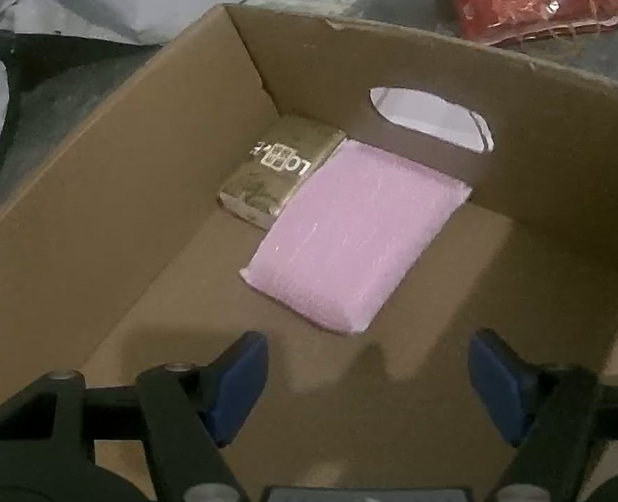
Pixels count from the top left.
Please report the distance between the lens and pixel (553, 433). In centimeters, please. Digits only.
Answer: 6.9
Find the distance between pixel (165, 409) and the camera. In centimeters, please. Digits only.
Answer: 8.2
Let me know the depth of pixel (17, 475). In centimeters, please. Digits only.
Answer: 6.0
